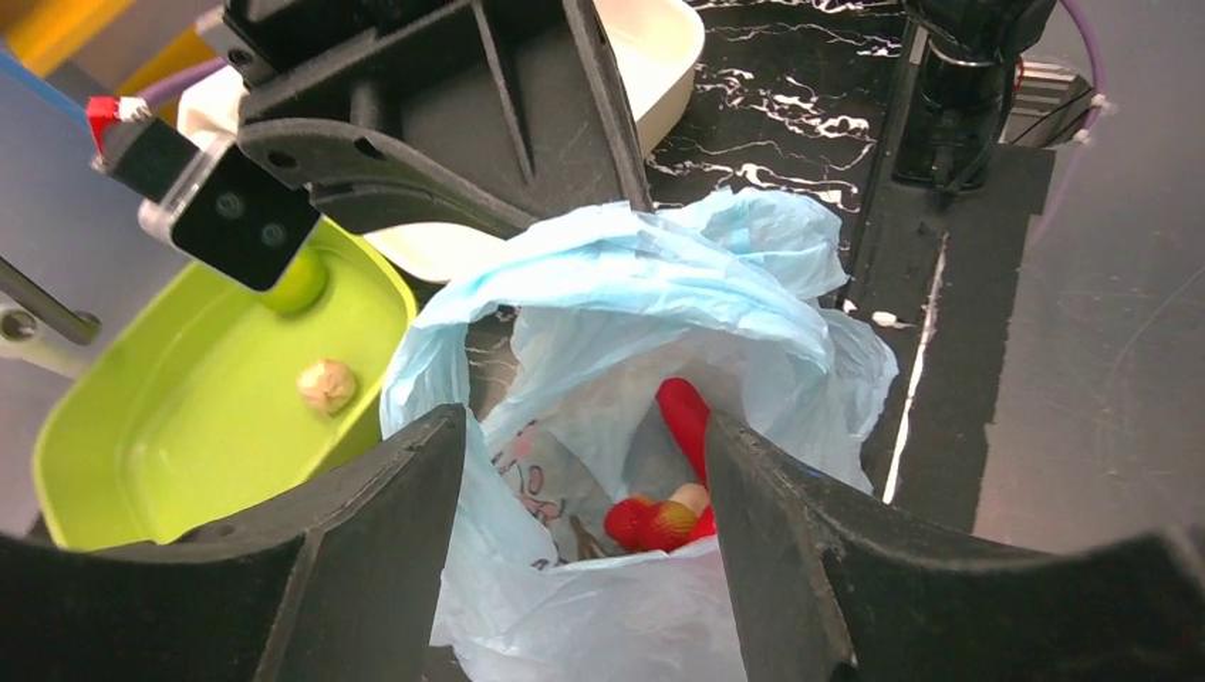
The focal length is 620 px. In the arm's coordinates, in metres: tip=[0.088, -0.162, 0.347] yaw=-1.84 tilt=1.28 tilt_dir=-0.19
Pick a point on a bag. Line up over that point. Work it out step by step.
Bag: at (667, 294)
Going straight down, the gripper lands at: (691, 533)
Offset right in the picture ~ 0.027 m (as if seen from straight overhead; perspective puts the point's pixel left of the landing spot)
Offset up in the picture ~ 0.013 m
Picture right, in the arm's axes = (cos(yaw), sin(yaw)) = (cos(-1.84), sin(-1.84)) = (-0.266, -0.964)
Picture up, in the arm's axes = (-sin(yaw), cos(yaw)) = (0.964, -0.266)
Move = offset right * picture right + offset up * picture up = 0.027 * (-0.266, -0.964) + 0.013 * (0.964, -0.266) = (0.005, -0.029) m
Target = tip + move = (0.088, -0.162) + (0.005, -0.029) = (0.093, -0.191) m
Length of the move = sqrt(0.005**2 + (-0.029)**2) = 0.029 m
Already lined up (within 0.02 m)? 0.029 >= 0.02, so no
